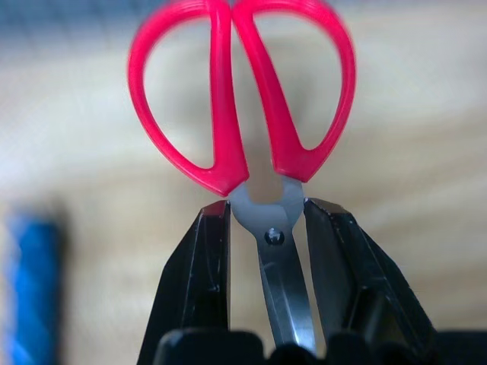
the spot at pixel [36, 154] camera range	191 millimeters
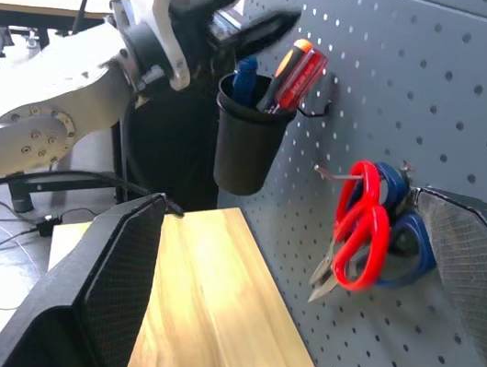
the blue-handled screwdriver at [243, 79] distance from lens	347 millimeters
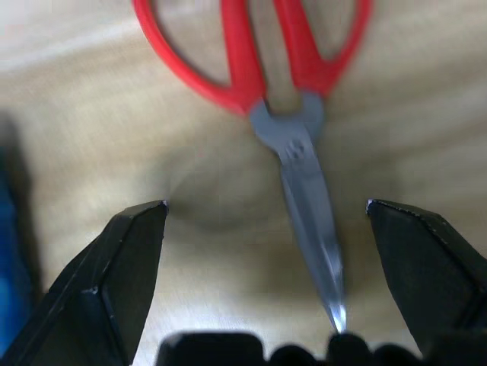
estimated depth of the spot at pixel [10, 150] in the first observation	192 millimeters
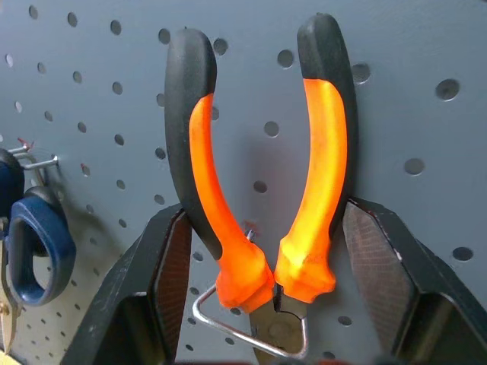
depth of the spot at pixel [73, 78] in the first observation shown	215 millimeters
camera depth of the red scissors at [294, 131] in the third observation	104 millimeters
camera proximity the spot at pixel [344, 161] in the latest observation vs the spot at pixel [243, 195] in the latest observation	The spot at pixel [344, 161] in the latest observation
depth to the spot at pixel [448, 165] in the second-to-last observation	104 millimeters
